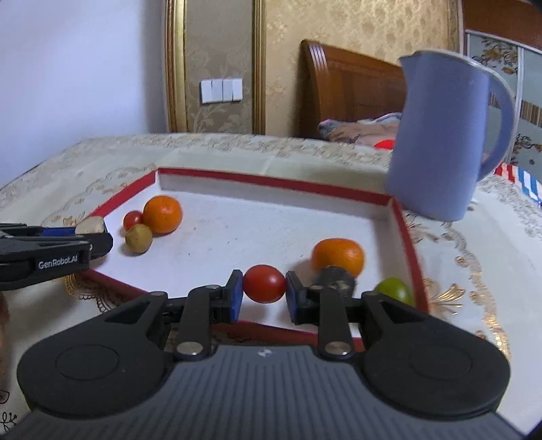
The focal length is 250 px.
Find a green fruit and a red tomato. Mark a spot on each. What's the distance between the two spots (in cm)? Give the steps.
Green fruit: at (138, 239), depth ≈ 22.3 cm
Red tomato: at (264, 284), depth ≈ 12.9 cm
Gap in the image plane ≈ 12.2 cm
Depth gap = 22.3 − 12.9 = 9.4 cm
Straight-line distance = √(gap in the image plane² + depth gap²) = √(12.2² + 9.4²) = 15.4 cm
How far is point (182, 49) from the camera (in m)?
0.745
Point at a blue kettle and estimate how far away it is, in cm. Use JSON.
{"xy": [435, 171], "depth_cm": 27.8}
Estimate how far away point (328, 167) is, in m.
0.432
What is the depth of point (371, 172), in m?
0.428
